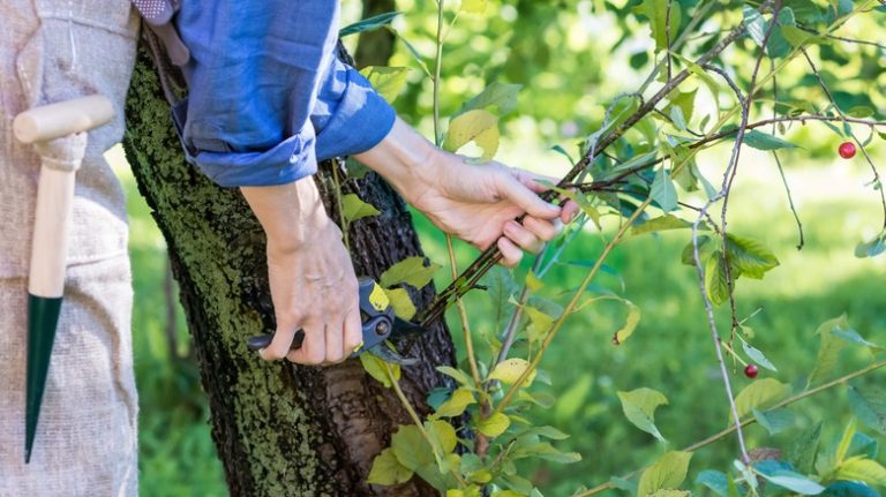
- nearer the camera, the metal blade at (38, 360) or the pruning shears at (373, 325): metal blade
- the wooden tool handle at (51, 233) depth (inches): 65.5
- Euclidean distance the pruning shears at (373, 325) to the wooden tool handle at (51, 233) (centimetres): 39.3
